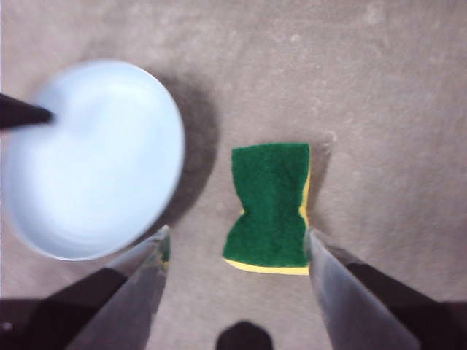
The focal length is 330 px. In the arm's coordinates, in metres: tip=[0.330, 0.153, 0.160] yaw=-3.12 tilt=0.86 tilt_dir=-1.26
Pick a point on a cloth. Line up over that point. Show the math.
Cloth: at (270, 205)
Going straight down, the gripper lands at: (298, 284)
Error right in the picture ≈ -0.012 m
Error up in the picture ≈ 0.055 m
Picture right, in the arm's axes = (cos(yaw), sin(yaw)) = (cos(-3.12), sin(-3.12)) = (-1.000, -0.022)
Picture up, in the arm's axes = (-sin(yaw), cos(yaw)) = (0.022, -1.000)
Move = error right * picture right + error up * picture up = -0.012 * (-1.000, -0.022) + 0.055 * (0.022, -1.000) = (0.013, -0.055) m
Goal = tip + move = (0.330, 0.153) + (0.013, -0.055) = (0.343, 0.098) m
Length of the move = sqrt(0.013^2 + (-0.055)^2) = 0.057 m
Lined up to begin with (within 0.02 m)? 0.057 >= 0.02, so no
